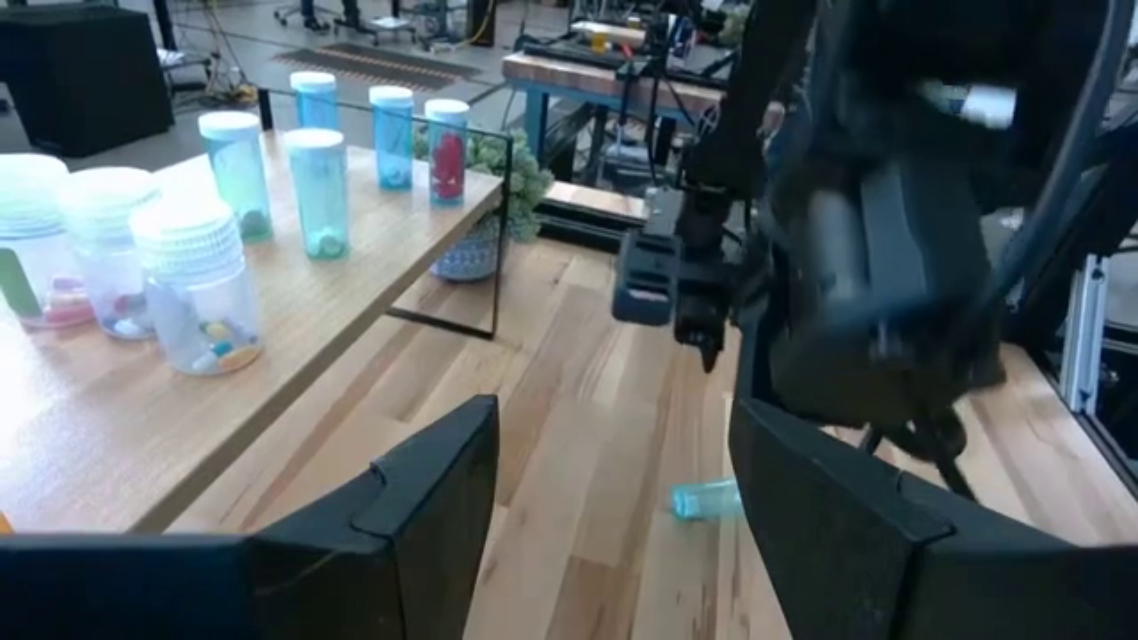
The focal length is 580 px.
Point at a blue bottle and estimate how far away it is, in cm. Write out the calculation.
Position in the image: (393, 98)
Endpoints: (392, 86), (392, 189)
Apparent size = 189 - 86 = 103 px
True size ~ 6.5 cm
Distance from the camera = focal length * true size / apparent size = 580 * 6.5 / 103 = 36.6 cm
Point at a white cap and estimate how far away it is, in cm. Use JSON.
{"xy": [223, 125], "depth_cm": 27.9}
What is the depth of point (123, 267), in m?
0.215
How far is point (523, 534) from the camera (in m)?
0.349
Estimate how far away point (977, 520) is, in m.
0.063
